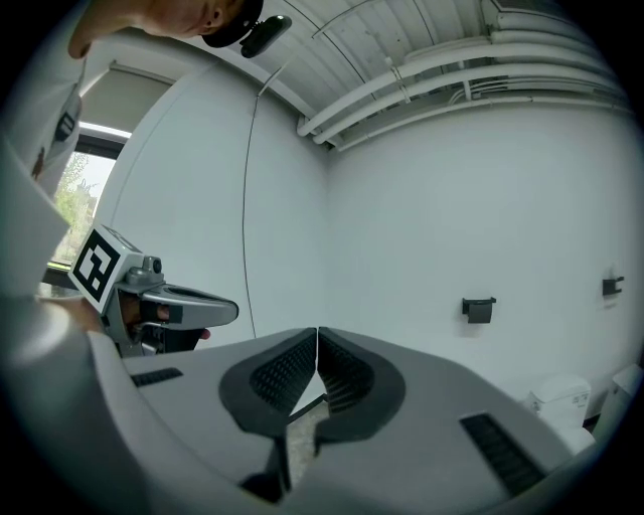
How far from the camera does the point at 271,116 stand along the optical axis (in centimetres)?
103.8

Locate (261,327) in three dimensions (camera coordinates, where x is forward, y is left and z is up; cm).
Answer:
(86.0, 37.1, -46.1)

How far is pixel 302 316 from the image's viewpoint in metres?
1.115

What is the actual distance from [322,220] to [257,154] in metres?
0.788

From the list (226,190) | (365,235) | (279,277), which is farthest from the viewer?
(365,235)

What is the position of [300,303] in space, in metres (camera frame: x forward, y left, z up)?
(1.115, 0.153, -0.376)

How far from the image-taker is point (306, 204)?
1272 millimetres

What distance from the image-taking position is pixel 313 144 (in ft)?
4.711

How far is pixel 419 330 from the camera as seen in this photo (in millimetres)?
822

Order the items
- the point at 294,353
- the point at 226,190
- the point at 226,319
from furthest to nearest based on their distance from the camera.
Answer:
the point at 226,190 → the point at 226,319 → the point at 294,353

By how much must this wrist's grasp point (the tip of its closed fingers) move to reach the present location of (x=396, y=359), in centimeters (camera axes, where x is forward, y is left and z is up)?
(-4.7, -4.4, 0.2)

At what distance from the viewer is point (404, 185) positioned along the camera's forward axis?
102.0cm

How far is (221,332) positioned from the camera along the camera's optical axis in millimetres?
683

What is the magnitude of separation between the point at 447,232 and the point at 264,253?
1182 millimetres

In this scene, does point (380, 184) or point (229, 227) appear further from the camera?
point (380, 184)

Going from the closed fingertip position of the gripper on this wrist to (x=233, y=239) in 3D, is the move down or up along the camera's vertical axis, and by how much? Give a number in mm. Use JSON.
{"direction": "up", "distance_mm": 133}

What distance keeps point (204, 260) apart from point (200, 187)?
400mm

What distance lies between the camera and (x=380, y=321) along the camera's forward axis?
1.005 metres

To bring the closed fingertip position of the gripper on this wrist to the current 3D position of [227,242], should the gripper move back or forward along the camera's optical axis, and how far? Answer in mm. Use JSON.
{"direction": "forward", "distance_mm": 667}

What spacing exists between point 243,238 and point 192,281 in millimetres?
363

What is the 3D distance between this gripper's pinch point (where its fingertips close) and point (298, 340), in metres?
0.021

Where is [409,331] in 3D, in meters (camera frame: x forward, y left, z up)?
(0.863, -0.589, -0.518)

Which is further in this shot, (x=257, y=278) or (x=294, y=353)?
(x=257, y=278)

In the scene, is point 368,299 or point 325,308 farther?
point 325,308

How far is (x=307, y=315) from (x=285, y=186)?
3.380ft

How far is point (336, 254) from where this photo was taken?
1.366 metres

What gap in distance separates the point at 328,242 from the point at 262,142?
1.033 meters
